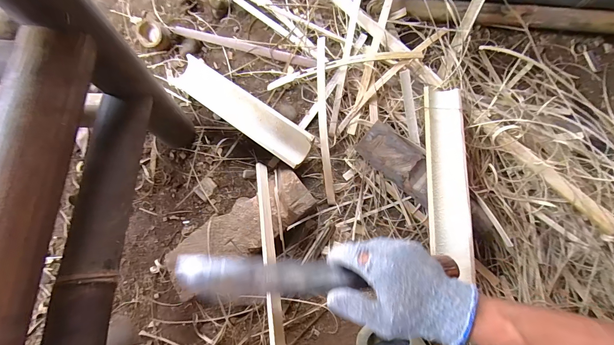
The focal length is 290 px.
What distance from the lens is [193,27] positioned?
0.677 meters

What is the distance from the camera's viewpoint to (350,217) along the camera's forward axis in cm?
56.4

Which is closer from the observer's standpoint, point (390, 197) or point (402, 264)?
point (402, 264)

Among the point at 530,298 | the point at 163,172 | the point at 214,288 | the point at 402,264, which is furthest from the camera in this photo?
the point at 163,172

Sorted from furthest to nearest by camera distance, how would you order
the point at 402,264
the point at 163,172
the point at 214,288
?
the point at 163,172, the point at 402,264, the point at 214,288

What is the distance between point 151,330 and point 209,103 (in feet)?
1.492

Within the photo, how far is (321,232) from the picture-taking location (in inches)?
21.88

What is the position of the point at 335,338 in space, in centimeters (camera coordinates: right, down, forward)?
(5.2, 29.8, 51.3)

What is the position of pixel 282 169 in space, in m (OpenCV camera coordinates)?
(-0.049, -0.005, 0.565)

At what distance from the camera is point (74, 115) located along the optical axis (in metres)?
0.309

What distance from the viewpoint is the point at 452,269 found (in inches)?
14.96

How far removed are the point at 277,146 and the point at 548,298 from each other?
57.0cm

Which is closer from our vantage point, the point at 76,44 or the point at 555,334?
the point at 555,334

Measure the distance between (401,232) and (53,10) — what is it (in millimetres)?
585

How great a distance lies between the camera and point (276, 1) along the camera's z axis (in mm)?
706

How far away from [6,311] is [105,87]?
287mm

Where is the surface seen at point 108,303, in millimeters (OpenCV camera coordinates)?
(-250, 165, 360)

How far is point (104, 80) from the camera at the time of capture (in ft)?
1.284

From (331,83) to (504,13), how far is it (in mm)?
408

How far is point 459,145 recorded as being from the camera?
0.505m

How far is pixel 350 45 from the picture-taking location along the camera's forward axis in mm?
598

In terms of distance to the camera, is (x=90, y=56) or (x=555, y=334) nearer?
(x=555, y=334)

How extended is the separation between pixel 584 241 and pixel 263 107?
657mm
